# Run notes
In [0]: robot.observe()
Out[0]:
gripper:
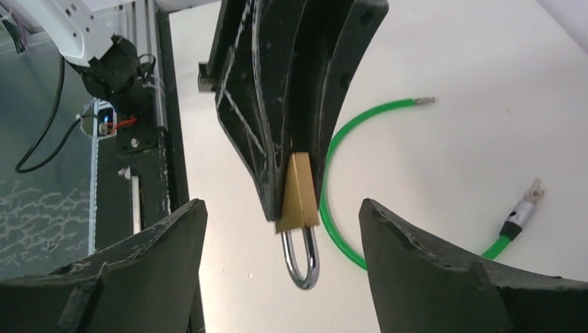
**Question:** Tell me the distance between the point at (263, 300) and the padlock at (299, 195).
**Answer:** 309 millimetres

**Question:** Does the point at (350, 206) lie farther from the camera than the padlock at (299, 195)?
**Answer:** Yes

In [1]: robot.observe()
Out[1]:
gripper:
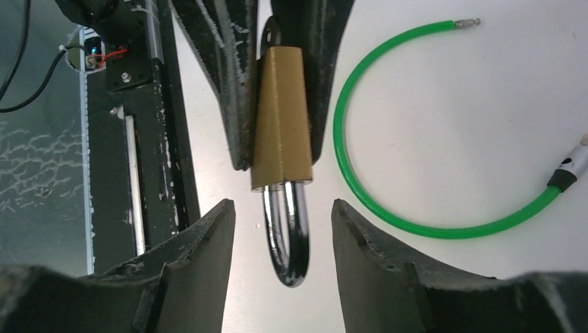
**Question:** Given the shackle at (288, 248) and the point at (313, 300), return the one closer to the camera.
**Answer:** The shackle at (288, 248)

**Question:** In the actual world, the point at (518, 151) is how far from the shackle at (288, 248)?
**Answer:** 407 millimetres

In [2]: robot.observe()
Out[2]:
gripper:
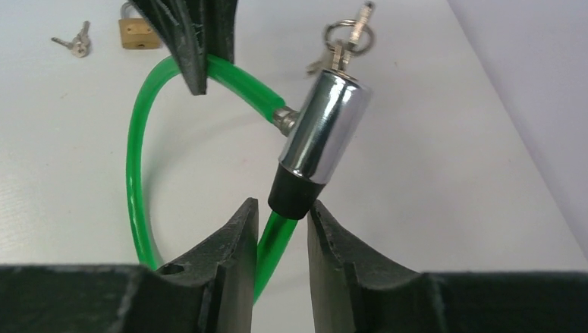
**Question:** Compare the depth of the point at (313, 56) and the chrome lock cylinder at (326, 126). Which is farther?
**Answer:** The point at (313, 56)

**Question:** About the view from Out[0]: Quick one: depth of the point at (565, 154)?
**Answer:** 484 millimetres

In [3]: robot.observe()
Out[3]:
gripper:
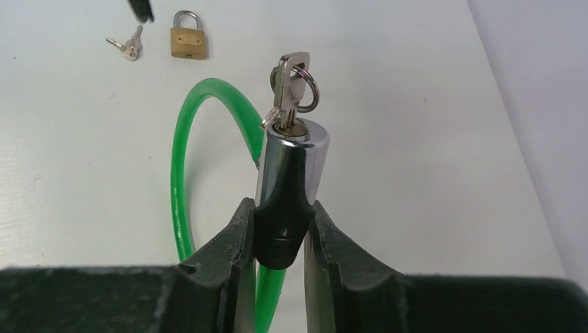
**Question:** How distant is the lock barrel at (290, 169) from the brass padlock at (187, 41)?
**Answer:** 312 millimetres

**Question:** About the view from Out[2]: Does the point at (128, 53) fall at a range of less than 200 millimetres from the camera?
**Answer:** No

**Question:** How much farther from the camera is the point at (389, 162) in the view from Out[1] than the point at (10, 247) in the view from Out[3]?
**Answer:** 144 millimetres

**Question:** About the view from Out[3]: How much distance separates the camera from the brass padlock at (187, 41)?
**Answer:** 357 millimetres

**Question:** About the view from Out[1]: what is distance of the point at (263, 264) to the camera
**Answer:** 390 millimetres

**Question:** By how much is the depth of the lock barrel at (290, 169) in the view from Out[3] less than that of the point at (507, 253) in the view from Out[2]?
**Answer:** 334 millimetres

